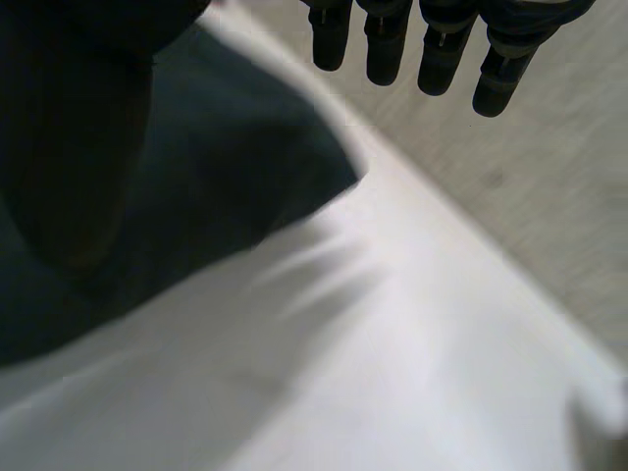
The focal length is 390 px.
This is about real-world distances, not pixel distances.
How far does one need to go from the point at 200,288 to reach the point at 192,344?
32 millimetres

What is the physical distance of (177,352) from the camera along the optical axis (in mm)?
163

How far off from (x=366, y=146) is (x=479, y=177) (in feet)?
0.629

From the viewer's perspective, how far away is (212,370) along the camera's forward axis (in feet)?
0.546

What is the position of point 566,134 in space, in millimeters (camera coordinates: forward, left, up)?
(515, -345, 131)

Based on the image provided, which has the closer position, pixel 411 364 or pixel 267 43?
pixel 411 364

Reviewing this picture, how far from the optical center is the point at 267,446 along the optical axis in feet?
0.513

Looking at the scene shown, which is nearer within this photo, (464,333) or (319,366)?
(319,366)

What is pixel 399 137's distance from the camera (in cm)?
64.1

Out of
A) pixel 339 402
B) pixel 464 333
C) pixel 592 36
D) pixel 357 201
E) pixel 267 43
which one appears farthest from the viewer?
pixel 267 43

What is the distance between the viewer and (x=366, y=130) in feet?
1.969

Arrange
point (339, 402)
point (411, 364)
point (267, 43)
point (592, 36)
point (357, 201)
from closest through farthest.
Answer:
point (339, 402) → point (411, 364) → point (357, 201) → point (592, 36) → point (267, 43)

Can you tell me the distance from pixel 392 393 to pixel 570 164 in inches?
18.38

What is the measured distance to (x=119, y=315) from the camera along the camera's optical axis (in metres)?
0.160

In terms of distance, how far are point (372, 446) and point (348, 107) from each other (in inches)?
21.90

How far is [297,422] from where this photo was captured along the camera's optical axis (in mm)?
172

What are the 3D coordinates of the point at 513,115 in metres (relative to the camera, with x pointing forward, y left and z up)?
(0.545, -0.289, 0.166)

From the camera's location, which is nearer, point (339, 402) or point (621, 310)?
point (339, 402)

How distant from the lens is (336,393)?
196 millimetres

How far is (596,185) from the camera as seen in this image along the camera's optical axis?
509mm

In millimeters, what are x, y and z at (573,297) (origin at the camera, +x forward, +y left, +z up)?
(547, -375, -94)

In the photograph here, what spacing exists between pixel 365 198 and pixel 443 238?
0.387ft

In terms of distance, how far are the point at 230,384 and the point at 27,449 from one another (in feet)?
0.236
